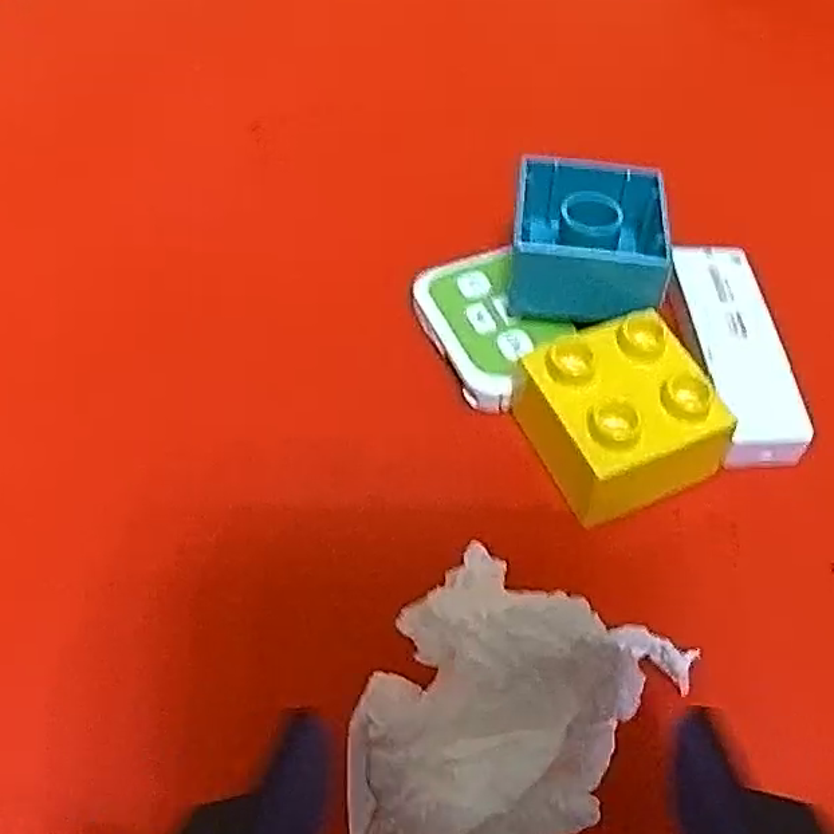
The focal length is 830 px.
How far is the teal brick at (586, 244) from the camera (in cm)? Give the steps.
Real size: about 3.2 cm
Endpoints: (513, 238), (671, 253)
Size in the image = sqrt((671 - 513)^2 + (253 - 238)^2) = 159 px
Depth = focal length * real size / size in the image = 830 * 3.2 / 159 = 16.7 cm
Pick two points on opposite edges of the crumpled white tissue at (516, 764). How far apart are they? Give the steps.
Real size: about 4.1 cm
Endpoints: (370, 678), (600, 814)
Size in the image = sqrt((600 - 370)^2 + (814 - 678)^2) = 267 px
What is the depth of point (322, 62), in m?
0.238
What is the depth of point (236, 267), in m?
0.187
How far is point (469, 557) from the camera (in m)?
0.140
